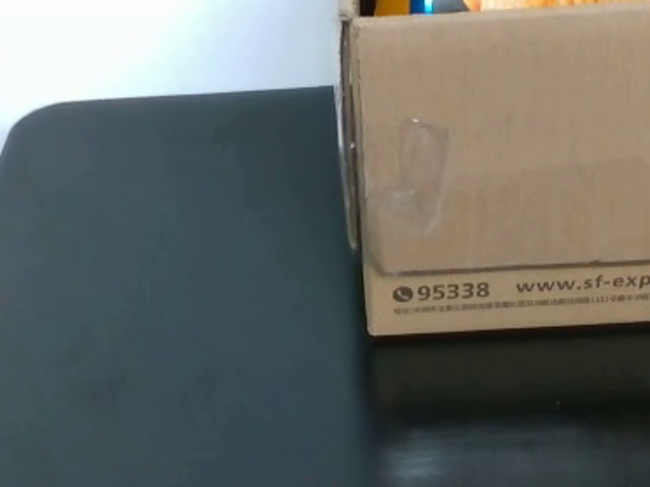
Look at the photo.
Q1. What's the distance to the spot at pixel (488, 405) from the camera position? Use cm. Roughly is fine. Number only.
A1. 41

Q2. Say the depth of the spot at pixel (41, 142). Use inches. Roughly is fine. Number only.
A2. 23

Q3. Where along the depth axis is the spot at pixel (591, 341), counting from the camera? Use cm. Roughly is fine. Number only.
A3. 43

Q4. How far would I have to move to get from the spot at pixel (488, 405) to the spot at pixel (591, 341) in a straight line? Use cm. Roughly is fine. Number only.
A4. 6

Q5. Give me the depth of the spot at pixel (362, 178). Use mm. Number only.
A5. 381

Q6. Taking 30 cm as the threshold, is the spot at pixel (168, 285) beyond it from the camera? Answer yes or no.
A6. Yes.

